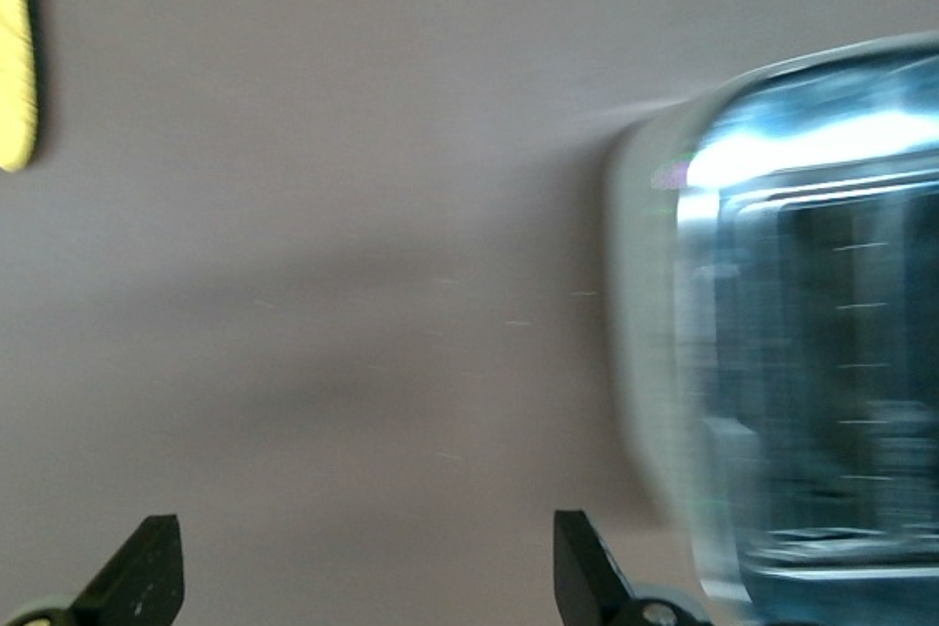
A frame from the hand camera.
**Question:** State the distance between the gripper fingertips and the toaster at (806, 357). Use inches. Just the number.
**Answer:** 7.8

